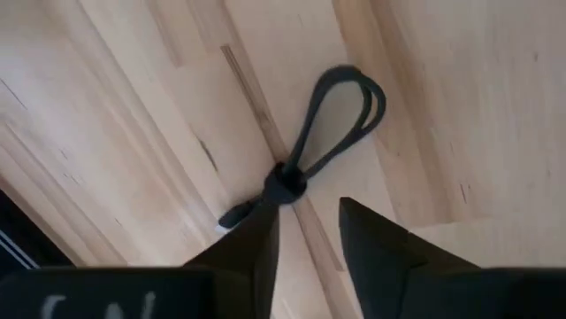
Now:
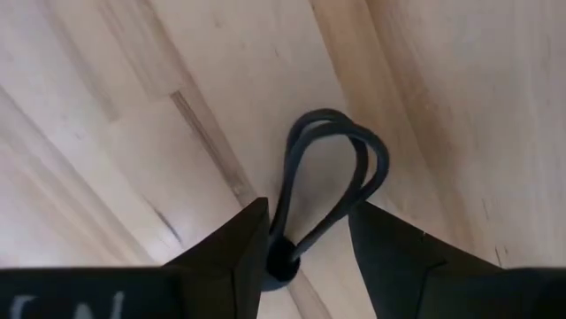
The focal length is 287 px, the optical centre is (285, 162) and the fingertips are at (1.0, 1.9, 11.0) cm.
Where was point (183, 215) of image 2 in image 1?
[221, 146]
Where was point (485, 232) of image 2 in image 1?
[452, 169]
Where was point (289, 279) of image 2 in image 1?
[297, 197]
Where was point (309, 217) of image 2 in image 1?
[316, 153]
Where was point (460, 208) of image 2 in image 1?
[432, 148]
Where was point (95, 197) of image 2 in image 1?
[155, 128]
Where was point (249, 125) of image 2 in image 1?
[278, 74]
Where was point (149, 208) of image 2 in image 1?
[194, 137]
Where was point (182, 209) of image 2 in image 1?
[220, 141]
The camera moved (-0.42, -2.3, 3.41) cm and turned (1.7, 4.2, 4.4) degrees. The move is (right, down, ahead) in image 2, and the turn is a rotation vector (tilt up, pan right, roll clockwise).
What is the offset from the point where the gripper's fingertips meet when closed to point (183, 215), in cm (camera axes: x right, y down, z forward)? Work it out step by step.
Same point in image 1: (221, 146)
Lens distortion: small
Corrected for the turn = (221, 146) rotated by (-1.7, -4.2, -4.4) degrees = (198, 160)
Shift in y = 160 − 215 = -55 px
Pixels from centre = 160 − 162 = -2 px
Depth = (focal length × move down − pixels from centre × move ahead) ÷ shift = (287 × (-2.3) − (-2) × 3.41) ÷ (-55) = (-660.1 − (-6.82)) ÷ (-55) = -653.28 ÷ (-55) = 11.9 cm
Right of the camera = (x − centre x) × depth ÷ focal length = (183 − 285) × 11.9 ÷ 287 = -4.2 cm
Down from the camera = (y − centre y) × depth ÷ focal length = (215 − 162) × 11.9 ÷ 287 = 2.2 cm
From the fingertips = (right, down, depth) − fingertips = (-4.2, 2.2, 11.9) − (1.0, 1.9, 11.0) = (-5.2, 0.3, 0.9) cm
Would closing now pinch that exact spot? no
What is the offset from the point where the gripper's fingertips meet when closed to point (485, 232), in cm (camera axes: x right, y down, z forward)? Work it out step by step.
Same point in image 1: (452, 169)
Lens distortion: small
Corrected for the turn = (452, 169) rotated by (-1.7, -4.2, -4.4) degrees = (425, 166)
Shift in y = 166 − 232 = -66 px
Pixels from centre = 166 − 162 = 4 px
Depth = (focal length × move down − pixels from centre × move ahead) ÷ shift = (287 × (-2.3) − 4 × 3.41) ÷ (-66) = (-660.1 − 13.64) ÷ (-66) = -673.74 ÷ (-66) = 10.2 cm
Right of the camera = (x − centre x) × depth ÷ focal length = (485 − 285) × 10.2 ÷ 287 = 7.1 cm
Down from the camera = (y − centre y) × depth ÷ focal length = (232 − 162) × 10.2 ÷ 287 = 2.5 cm
From the fingertips = (right, down, depth) − fingertips = (7.1, 2.5, 10.2) − (1.0, 1.9, 11.0) = (6.1, 0.6, -0.8) cm
Would closing now pinch that exact spot? no
